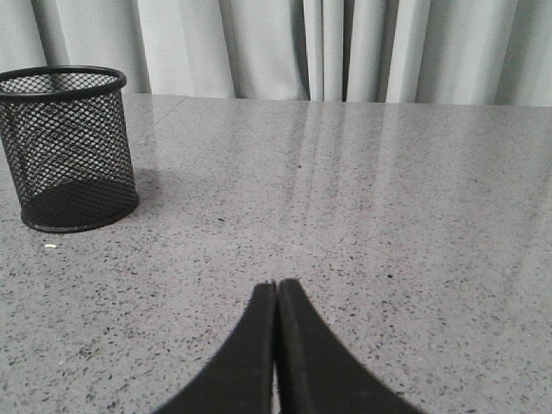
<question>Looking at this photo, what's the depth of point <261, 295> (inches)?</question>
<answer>4.0 in</answer>
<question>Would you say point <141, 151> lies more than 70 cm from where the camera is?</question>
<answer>nope</answer>
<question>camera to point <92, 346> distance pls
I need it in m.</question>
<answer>0.205 m</answer>
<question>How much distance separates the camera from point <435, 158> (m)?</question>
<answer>0.428 m</answer>
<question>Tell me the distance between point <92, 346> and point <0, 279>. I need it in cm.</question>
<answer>8.8 cm</answer>
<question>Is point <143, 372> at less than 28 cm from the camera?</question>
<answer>yep</answer>
